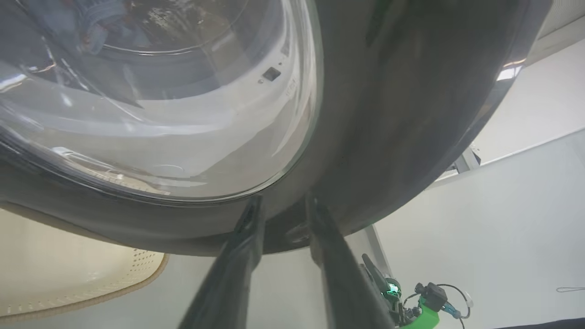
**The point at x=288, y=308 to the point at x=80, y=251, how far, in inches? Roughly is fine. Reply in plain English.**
Measured point to point, the point at x=288, y=308 and the point at x=80, y=251 are 21 inches apart.

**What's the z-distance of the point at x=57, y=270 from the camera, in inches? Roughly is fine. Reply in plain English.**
Relative to the camera, the point at x=57, y=270 sits at a depth of 15 inches.

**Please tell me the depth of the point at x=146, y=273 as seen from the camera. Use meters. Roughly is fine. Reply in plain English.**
From the lens, the point at x=146, y=273 is about 0.43 meters away.

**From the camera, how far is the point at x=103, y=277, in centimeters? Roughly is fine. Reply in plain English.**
Looking through the camera, the point at x=103, y=277 is about 42 centimeters away.

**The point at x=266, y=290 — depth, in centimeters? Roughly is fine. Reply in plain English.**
The camera sees the point at x=266, y=290 at a depth of 67 centimeters.

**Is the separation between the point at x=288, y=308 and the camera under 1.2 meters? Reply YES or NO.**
YES

